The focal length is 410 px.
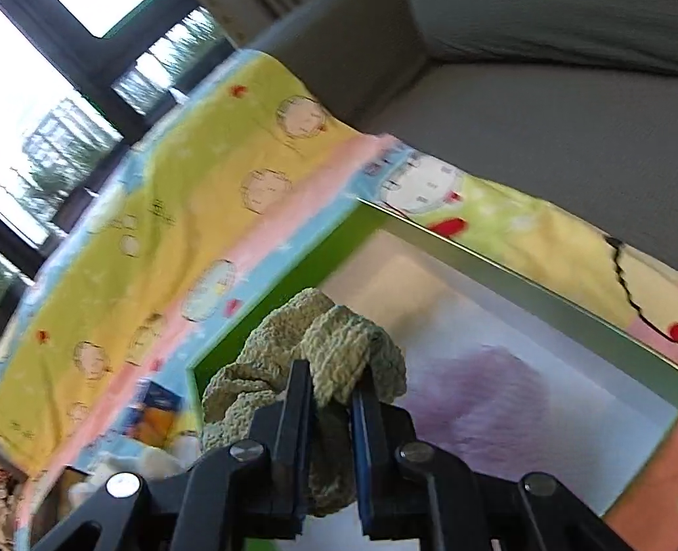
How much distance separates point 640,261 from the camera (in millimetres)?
209

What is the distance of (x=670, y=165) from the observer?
0.238 m

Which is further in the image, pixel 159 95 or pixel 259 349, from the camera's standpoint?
pixel 159 95

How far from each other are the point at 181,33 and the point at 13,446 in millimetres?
1249

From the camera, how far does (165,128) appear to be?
59.8 cm

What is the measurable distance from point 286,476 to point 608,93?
1.516 ft

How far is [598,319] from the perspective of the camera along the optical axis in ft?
0.460

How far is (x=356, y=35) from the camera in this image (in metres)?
0.594

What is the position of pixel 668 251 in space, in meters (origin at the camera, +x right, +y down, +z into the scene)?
(0.222, -0.015, 0.204)

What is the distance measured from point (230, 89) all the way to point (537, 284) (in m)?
0.567

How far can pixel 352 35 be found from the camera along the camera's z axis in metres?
0.592

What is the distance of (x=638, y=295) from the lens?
199mm

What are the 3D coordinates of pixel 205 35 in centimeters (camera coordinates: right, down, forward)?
(-44.1, -79.4, 111.1)

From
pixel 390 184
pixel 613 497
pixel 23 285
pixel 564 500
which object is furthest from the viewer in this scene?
pixel 23 285

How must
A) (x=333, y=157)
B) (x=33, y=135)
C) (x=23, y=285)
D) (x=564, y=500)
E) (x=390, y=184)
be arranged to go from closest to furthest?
(x=564, y=500), (x=390, y=184), (x=333, y=157), (x=33, y=135), (x=23, y=285)

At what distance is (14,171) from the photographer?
99.6cm

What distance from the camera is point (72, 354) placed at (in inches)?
23.43

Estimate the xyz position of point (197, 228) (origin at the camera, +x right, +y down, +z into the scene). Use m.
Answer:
(-0.216, -0.072, 0.589)

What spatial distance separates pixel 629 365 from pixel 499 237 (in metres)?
0.177

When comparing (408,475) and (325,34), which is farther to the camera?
(325,34)

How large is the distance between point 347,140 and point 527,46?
29.5 cm

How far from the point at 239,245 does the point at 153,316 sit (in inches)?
7.62

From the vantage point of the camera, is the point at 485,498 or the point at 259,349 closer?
the point at 485,498
